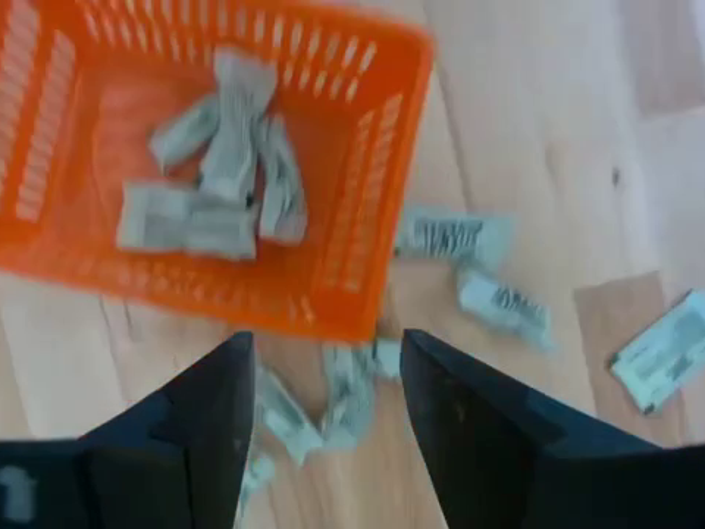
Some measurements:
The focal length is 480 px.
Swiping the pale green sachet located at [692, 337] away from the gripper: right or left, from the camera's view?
right
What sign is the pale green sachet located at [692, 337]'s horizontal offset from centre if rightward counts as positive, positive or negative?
positive
